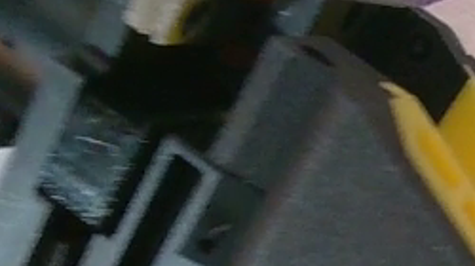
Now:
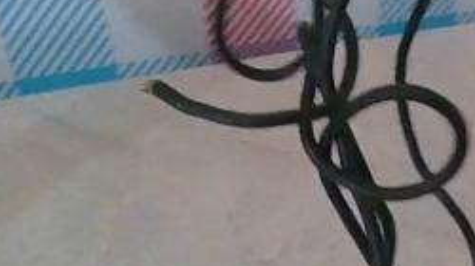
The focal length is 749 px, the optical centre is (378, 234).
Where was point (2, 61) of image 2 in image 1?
hidden
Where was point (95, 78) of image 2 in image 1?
hidden
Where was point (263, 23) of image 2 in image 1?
out of view
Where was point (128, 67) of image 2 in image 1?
hidden
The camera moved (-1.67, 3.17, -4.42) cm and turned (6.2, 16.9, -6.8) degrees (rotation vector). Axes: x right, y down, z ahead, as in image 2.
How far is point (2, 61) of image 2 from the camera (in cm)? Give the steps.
Match in image 1: hidden, so can't triangulate
Depth ≈ 64.8 cm
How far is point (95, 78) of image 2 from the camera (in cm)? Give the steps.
Match in image 1: hidden, so can't triangulate
Depth ≈ 68.7 cm
